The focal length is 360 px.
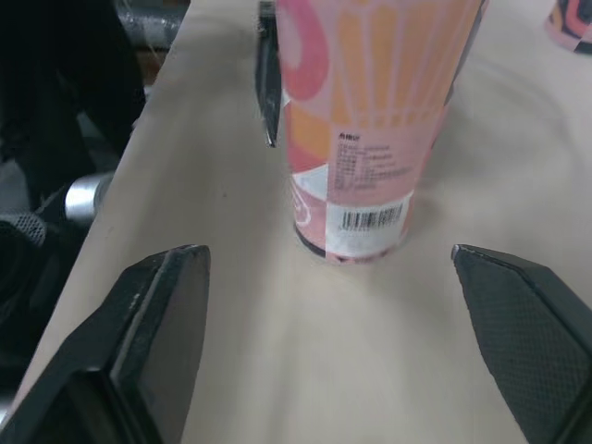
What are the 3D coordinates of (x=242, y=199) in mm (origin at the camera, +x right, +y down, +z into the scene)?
(-31, -14, 210)

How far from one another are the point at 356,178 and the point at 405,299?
0.070m

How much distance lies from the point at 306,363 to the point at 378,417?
36 mm

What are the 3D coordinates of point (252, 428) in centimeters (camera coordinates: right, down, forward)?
(-1.8, 8.2, 14.3)

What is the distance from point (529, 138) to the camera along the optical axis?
23.3 cm

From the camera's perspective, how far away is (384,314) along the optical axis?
0.555 feet

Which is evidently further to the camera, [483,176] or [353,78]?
[483,176]

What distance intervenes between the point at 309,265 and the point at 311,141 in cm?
7.3

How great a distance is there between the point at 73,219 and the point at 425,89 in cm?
39.7

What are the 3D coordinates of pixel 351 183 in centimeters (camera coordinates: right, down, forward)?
(2.1, -1.5, 14.0)

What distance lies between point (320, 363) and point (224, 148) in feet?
0.475

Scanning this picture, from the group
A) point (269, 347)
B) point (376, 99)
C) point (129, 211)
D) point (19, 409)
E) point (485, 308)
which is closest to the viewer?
point (19, 409)

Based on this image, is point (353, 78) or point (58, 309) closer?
point (353, 78)

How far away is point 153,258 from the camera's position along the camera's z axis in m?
0.080

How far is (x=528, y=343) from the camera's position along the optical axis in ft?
0.228

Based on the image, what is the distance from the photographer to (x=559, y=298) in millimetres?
66

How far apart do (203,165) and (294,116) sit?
0.110m

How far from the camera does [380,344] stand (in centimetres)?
16.2

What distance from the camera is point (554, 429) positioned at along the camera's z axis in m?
0.063

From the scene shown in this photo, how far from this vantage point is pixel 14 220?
33.0 centimetres

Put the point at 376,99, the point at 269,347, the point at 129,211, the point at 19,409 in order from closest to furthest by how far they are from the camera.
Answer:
the point at 19,409 → the point at 376,99 → the point at 269,347 → the point at 129,211

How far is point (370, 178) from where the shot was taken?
13.8 cm

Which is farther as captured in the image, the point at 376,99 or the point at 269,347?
the point at 269,347
